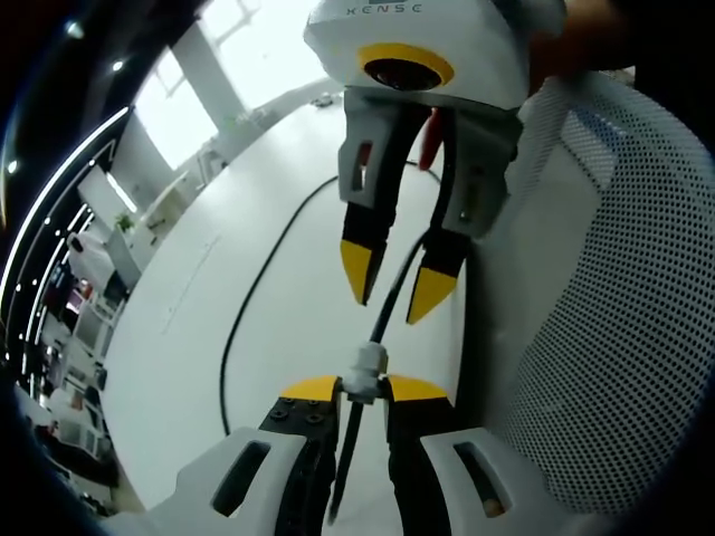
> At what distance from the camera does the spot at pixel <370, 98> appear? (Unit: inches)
3.7 inches
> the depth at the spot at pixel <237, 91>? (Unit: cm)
180.1 centimeters
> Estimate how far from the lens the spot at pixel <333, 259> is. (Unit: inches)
13.1 inches
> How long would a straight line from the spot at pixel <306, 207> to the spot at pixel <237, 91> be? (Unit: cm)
271.2 centimeters
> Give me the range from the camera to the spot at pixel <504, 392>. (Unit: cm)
16.0 centimeters
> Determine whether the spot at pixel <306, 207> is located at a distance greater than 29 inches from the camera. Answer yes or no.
no
